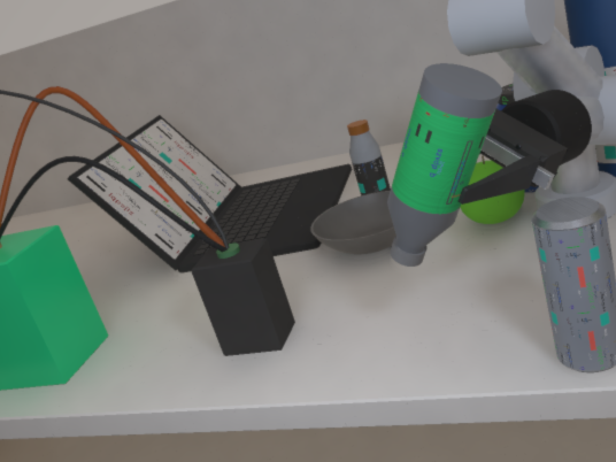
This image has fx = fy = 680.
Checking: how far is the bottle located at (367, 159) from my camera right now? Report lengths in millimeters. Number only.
966
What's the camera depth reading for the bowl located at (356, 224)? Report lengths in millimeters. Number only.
944
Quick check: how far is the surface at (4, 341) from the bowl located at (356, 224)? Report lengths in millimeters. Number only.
464
